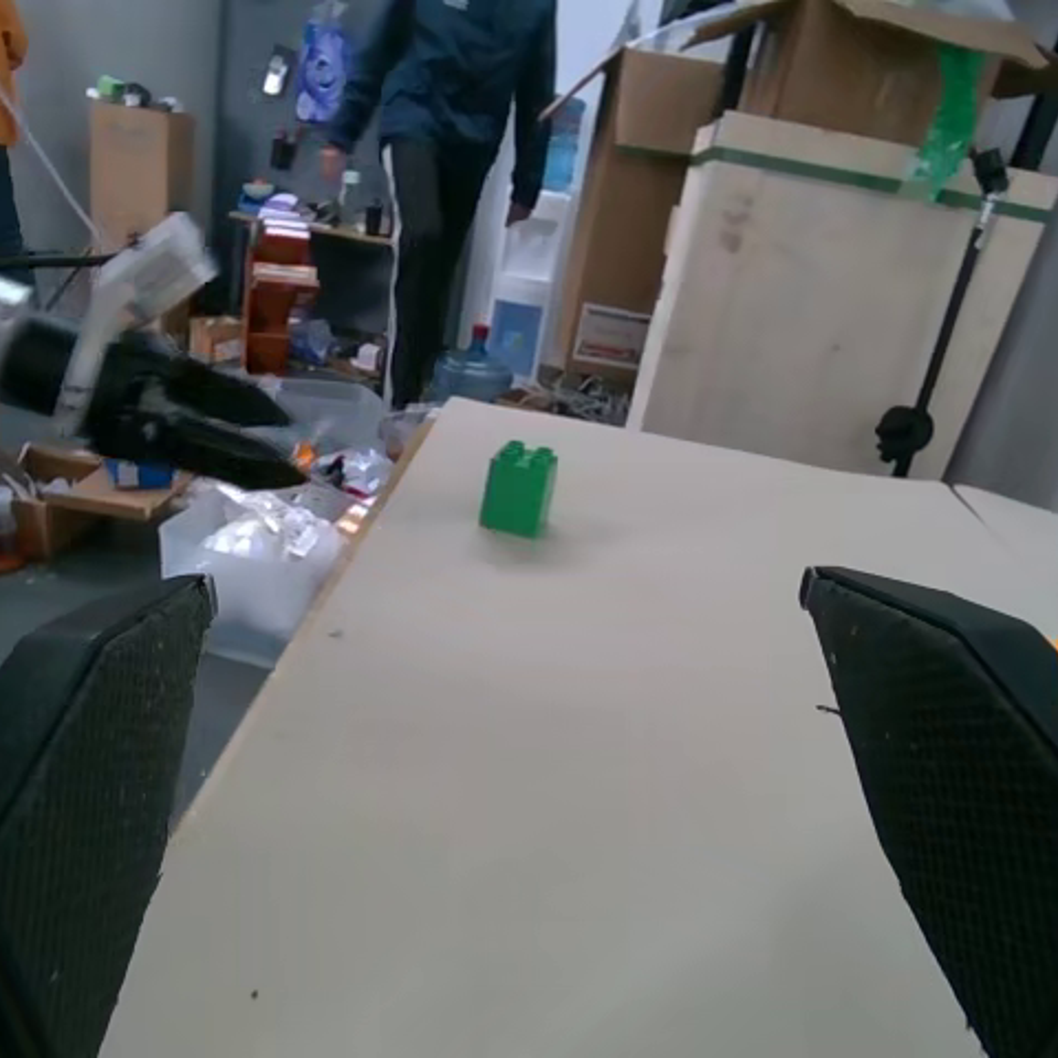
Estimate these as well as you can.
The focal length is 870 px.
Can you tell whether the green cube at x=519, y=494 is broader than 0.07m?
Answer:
No
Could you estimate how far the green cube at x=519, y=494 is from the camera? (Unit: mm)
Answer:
467mm
